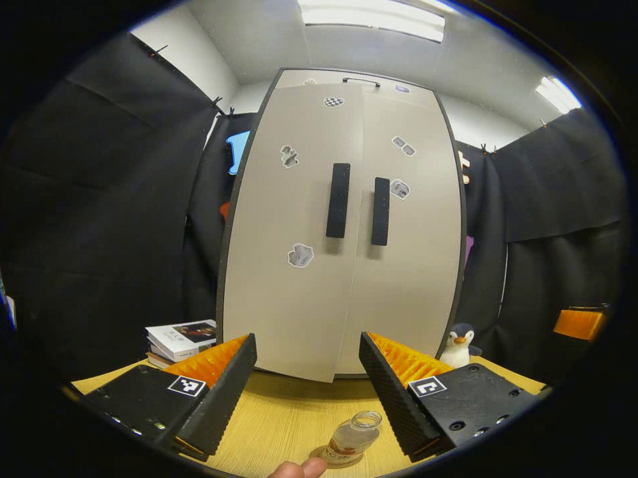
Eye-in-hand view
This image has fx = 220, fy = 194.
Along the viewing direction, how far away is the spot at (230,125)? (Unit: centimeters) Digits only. 70.1
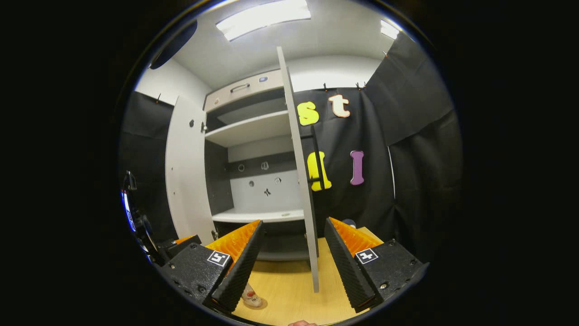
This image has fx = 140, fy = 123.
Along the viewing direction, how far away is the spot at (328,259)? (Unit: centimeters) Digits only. 50.3
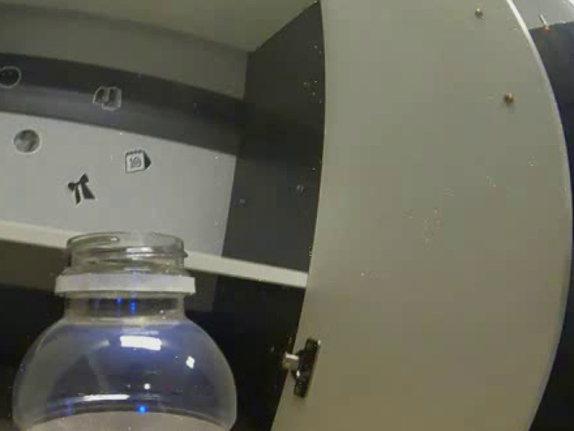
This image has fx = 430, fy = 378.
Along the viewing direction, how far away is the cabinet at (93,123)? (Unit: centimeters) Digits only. 55.9
